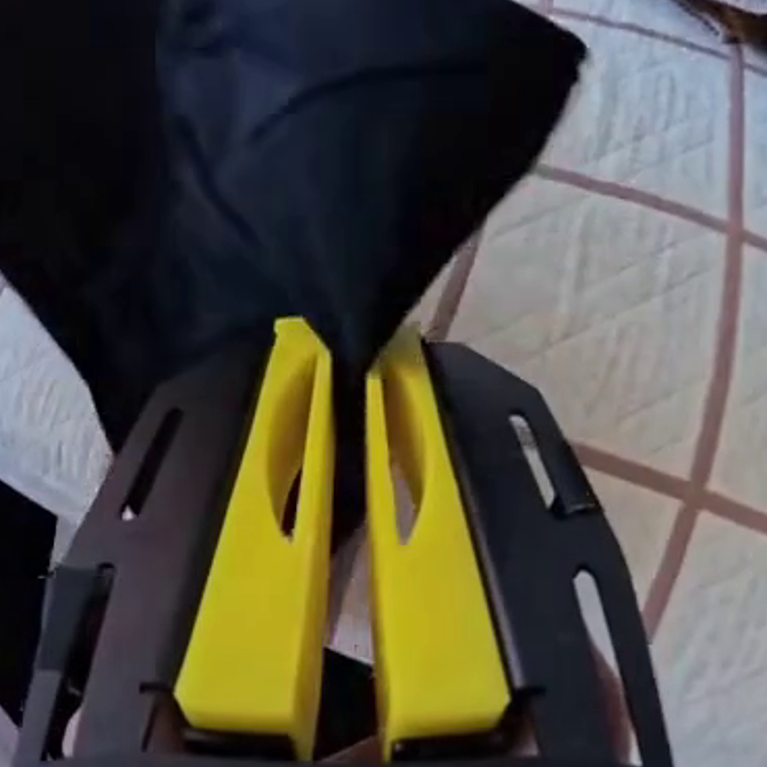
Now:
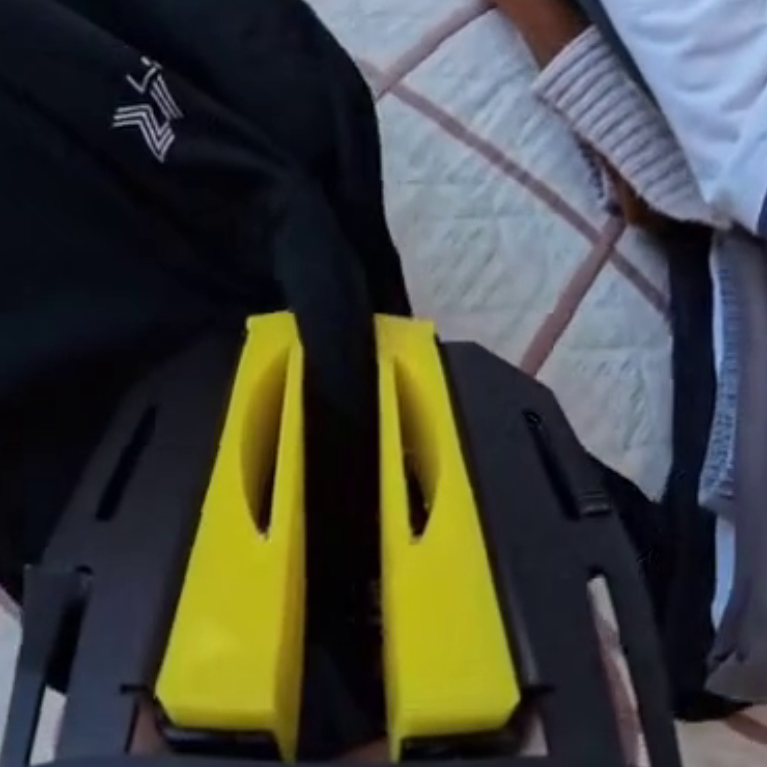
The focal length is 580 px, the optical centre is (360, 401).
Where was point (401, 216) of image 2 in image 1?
[607, 81]
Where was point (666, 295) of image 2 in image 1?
out of view
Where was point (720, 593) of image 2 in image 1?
out of view
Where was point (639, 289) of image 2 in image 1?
out of view
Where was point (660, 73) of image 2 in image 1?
out of view
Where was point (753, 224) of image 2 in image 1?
out of view
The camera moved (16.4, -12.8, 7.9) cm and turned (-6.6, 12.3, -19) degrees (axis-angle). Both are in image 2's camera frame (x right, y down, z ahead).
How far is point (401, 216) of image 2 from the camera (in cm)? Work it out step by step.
In image 1: (607, 81)
Lens distortion: too large to triangulate
Estimated depth ≈ 32.3 cm
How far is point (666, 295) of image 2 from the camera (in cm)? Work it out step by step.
In image 1: out of view, so can't triangulate
Estimated depth ≈ 34.0 cm
